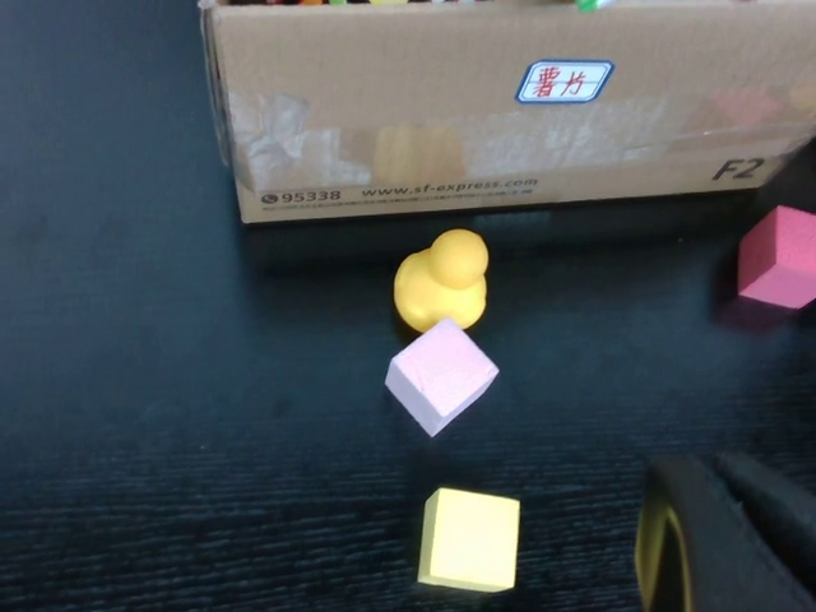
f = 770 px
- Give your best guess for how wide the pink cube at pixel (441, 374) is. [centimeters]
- 4.8 cm
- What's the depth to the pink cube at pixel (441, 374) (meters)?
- 0.355 m
